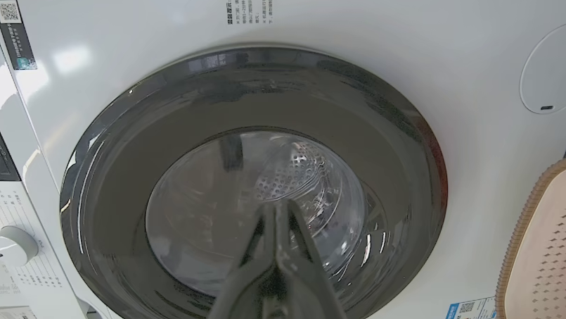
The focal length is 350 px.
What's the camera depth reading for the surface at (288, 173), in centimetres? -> 46.4
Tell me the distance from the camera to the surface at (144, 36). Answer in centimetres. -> 32.5
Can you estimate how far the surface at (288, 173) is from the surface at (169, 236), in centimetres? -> 18.4
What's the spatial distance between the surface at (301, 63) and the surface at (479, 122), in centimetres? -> 24.6
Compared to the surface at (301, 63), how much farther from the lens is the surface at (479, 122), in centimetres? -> 10.5
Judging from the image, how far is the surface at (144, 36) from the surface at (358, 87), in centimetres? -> 21.1
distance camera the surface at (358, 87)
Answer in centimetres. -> 33.1
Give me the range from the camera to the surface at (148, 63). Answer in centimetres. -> 33.9
